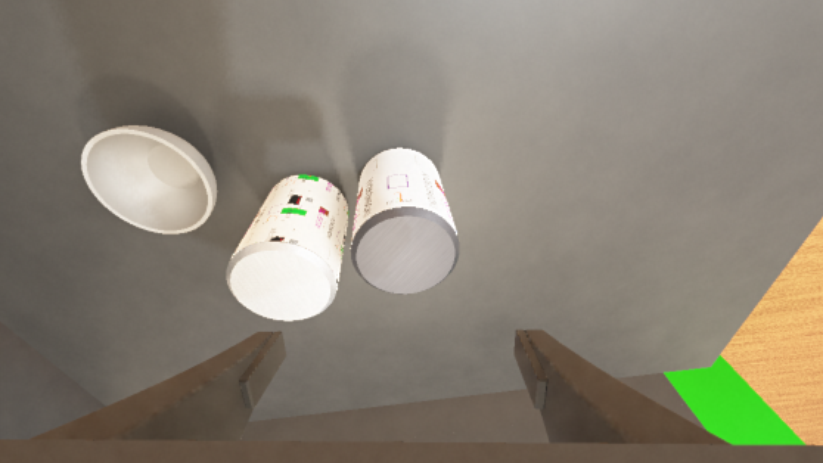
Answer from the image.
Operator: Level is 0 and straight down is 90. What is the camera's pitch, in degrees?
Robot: about 56°
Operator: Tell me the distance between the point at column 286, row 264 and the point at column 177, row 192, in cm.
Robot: about 16 cm
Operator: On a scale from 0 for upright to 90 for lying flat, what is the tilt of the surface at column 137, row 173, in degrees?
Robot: about 49°
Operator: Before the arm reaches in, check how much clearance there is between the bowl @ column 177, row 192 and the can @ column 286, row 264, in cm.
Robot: about 3 cm
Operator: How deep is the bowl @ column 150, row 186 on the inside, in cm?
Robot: about 4 cm
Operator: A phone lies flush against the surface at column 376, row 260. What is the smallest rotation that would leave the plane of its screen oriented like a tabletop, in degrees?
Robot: about 0°
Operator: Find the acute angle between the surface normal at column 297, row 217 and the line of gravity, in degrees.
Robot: about 90°
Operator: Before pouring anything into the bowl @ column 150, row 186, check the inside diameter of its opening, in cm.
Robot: about 8 cm
